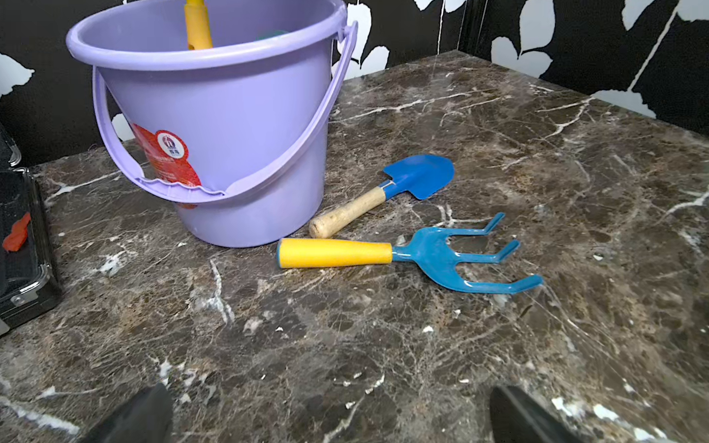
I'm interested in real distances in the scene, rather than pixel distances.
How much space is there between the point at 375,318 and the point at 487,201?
190 mm

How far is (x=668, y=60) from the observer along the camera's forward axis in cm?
54.6

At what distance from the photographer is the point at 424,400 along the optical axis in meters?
0.23

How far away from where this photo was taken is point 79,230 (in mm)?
327

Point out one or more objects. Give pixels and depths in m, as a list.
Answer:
- blue spade [418, 177]: 0.387 m
- blue rake [441, 253]: 0.307 m

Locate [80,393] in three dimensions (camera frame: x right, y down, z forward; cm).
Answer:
(-19.0, 11.2, 21.7)

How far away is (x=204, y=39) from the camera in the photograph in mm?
244

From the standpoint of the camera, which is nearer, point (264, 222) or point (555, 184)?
point (264, 222)

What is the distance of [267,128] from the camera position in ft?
0.76

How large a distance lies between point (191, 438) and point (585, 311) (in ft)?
0.98

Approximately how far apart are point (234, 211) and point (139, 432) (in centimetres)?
21.1

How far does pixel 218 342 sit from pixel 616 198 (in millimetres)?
422

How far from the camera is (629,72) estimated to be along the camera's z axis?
589 millimetres

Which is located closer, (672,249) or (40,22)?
(672,249)

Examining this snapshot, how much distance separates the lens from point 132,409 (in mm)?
80

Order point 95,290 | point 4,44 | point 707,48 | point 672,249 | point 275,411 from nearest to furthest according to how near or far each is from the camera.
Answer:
point 275,411 → point 95,290 → point 672,249 → point 4,44 → point 707,48

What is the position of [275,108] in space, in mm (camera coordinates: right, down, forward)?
(-56, -74, 224)

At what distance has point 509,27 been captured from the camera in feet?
2.36
